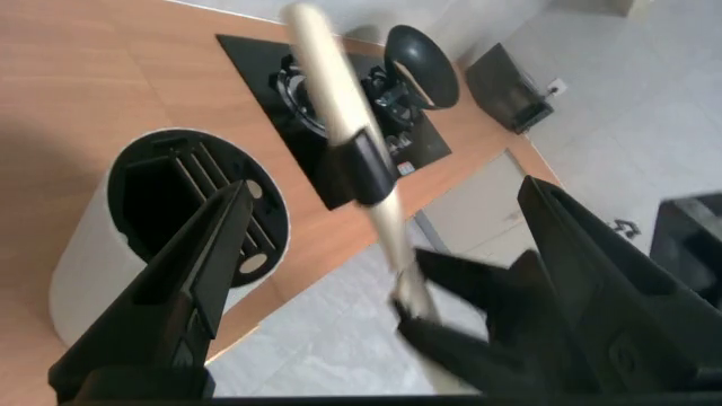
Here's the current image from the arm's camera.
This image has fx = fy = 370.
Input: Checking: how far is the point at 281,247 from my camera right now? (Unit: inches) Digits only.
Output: 12.1
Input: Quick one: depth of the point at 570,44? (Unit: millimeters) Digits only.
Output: 1890
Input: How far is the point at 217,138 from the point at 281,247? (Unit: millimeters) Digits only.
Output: 110
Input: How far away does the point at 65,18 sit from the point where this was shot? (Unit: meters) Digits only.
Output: 0.500
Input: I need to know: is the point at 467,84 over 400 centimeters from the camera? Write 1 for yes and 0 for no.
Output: 0
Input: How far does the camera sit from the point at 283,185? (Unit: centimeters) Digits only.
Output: 62.7
